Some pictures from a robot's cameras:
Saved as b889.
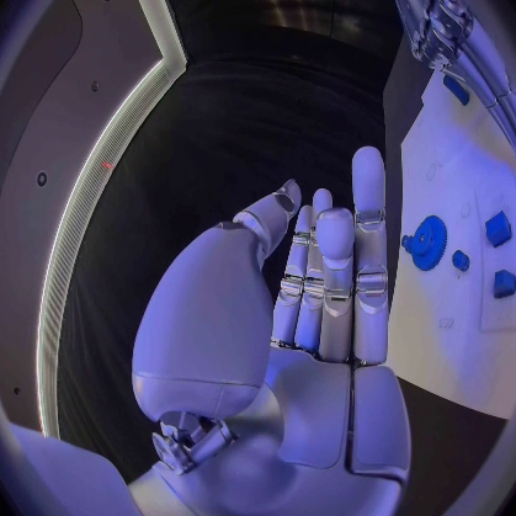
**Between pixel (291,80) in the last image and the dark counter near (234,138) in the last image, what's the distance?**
Straight-line distance, pixel (291,80) in the last image to the dark counter near (234,138) in the last image: 61.5 cm.

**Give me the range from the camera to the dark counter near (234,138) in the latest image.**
The depth of the dark counter near (234,138) in the latest image is 84.6 cm.

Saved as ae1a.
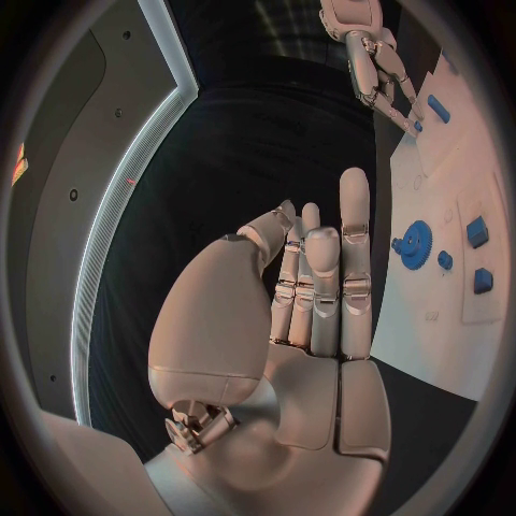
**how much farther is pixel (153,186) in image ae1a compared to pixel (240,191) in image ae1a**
The front-to-back separation from pixel (240,191) in image ae1a back to pixel (153,186) in image ae1a is 19.3 cm.

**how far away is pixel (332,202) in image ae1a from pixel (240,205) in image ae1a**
From pixel (240,205) in image ae1a to pixel (332,202) in image ae1a it is 48.7 cm.

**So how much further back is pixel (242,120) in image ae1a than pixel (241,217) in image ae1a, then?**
Relative to pixel (241,217) in image ae1a, pixel (242,120) in image ae1a is further back by 21.3 cm.

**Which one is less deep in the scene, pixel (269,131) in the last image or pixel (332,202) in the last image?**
When pixel (269,131) in the last image and pixel (332,202) in the last image are compared by distance to the camera, the closer is pixel (332,202) in the last image.

